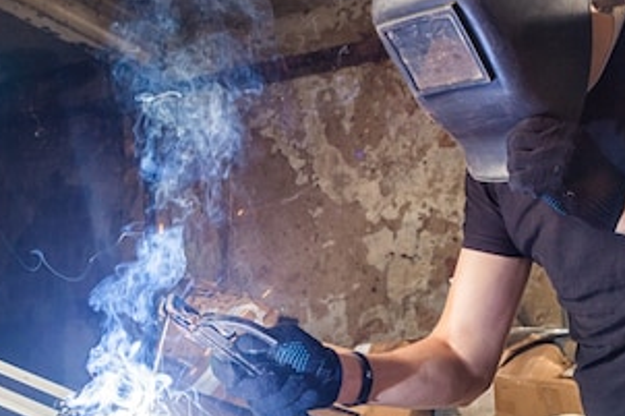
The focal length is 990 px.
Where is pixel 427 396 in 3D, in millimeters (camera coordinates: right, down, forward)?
(213, 348, 1818)

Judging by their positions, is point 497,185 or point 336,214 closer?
point 497,185

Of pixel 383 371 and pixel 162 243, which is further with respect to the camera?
pixel 162 243

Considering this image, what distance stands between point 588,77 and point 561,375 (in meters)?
2.41

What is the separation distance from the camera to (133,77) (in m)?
5.72

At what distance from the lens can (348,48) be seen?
16.7 ft

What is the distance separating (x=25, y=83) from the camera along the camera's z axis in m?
6.18

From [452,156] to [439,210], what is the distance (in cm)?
27

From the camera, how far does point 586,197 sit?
1.30 m

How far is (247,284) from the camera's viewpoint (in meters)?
5.27

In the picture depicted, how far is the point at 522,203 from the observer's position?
1.66 meters

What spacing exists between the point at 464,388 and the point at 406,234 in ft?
9.73

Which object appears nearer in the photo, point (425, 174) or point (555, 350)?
point (555, 350)

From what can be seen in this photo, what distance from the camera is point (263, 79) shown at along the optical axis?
5.40m

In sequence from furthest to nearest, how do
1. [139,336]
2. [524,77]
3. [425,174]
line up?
[139,336], [425,174], [524,77]

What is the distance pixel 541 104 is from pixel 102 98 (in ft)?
15.5

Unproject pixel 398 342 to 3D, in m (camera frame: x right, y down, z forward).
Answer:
(0.39, 0.61, 4.43)

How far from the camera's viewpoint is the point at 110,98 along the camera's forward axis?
580cm

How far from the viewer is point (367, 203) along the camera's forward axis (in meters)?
4.97

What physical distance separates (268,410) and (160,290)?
4.04 meters

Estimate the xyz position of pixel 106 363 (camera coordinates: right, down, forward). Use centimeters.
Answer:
(-112, 85, 545)

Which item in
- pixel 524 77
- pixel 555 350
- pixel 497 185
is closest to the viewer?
pixel 524 77

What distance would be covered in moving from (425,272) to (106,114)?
2230 mm
